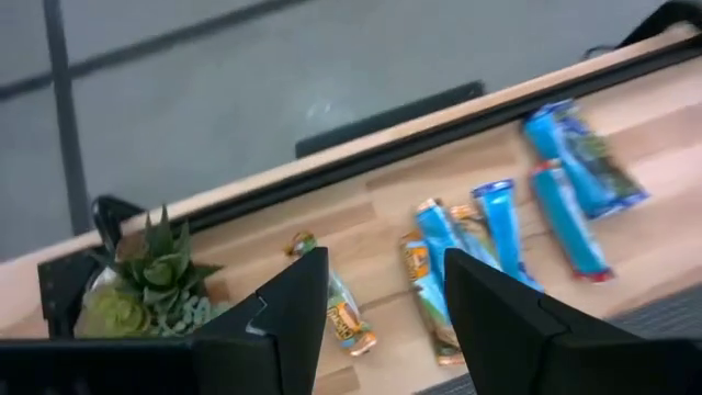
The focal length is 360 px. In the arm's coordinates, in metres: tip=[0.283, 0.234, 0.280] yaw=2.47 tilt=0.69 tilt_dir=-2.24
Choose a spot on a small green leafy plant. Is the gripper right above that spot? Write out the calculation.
Small green leafy plant: at (159, 278)
Where the gripper would land: (364, 309)
Offset right in the image ≈ -0.173 m
Offset up in the image ≈ 0.021 m
Image right, in the arm's axes = (cos(yaw), sin(yaw)) = (cos(2.47), sin(2.47)) = (-0.783, 0.622)
Image up, in the arm's axes = (-sin(yaw), cos(yaw)) = (-0.622, -0.783)
Move = offset right * image right + offset up * image up = -0.173 * (-0.783, 0.622) + 0.021 * (-0.622, -0.783) = (0.122, -0.124) m
Goal = tip + move = (0.283, 0.234) + (0.122, -0.124) = (0.405, 0.110) m
Distance to move = sqrt(0.122^2 + (-0.124)^2) = 0.174 m
Lined up (within 0.02 m)? 0.174 >= 0.02, so no
